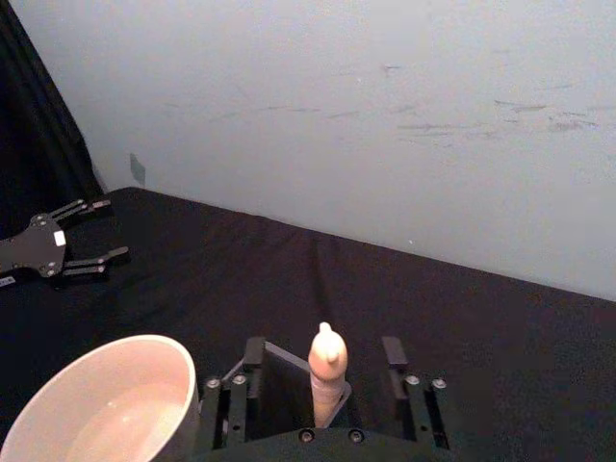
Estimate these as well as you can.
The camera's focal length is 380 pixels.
Q1. Tell me whether the cup at pixel column 97, row 405 is closer to the camera than the holder at pixel column 284, row 380.
(A) No
(B) Yes
A1. A

Q2. What's the distance from my viewpoint to the spoon handle at pixel column 327, row 366?
(A) 3.1 inches
(B) 6.3 inches
(C) 25.4 inches
(D) 12.6 inches
A2. B

Q3. how far the holder at pixel column 284, row 380 from the cup at pixel column 97, row 405
(A) 7.7 inches
(B) 4.6 inches
A3. A

